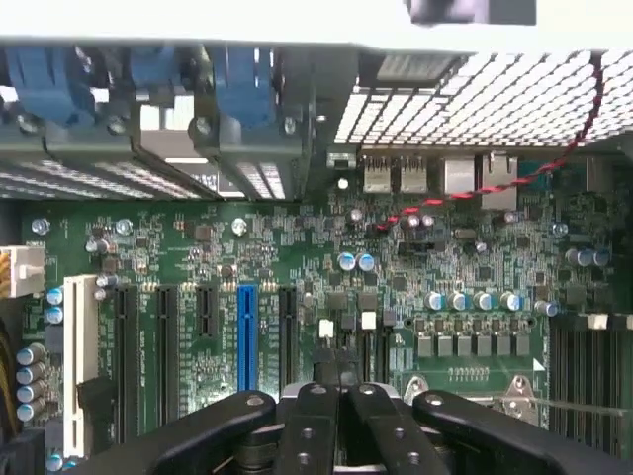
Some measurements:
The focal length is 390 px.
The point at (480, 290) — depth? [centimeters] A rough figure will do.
Maybe 21cm.

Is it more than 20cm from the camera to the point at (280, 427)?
nope

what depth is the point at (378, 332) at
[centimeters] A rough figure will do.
It's about 20cm away.

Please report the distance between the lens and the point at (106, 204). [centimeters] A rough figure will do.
Approximately 20cm.

